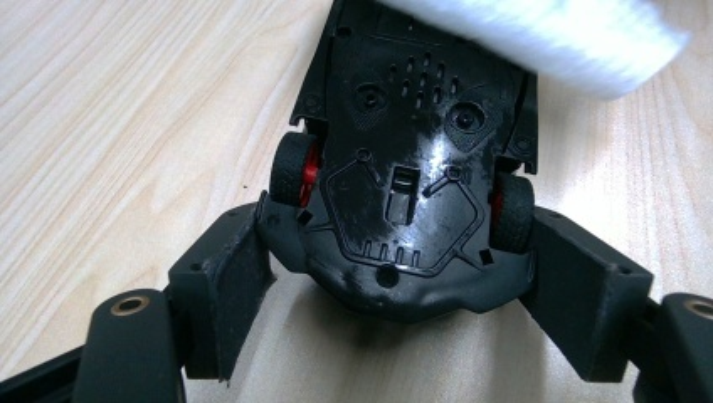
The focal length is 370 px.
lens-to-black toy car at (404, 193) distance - 0.079 meters
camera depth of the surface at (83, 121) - 0.167 meters
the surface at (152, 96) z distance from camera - 0.168 meters
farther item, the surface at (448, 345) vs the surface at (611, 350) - the surface at (448, 345)
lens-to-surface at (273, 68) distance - 0.165 meters
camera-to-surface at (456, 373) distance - 0.096 meters
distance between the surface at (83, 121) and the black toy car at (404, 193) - 0.167 meters
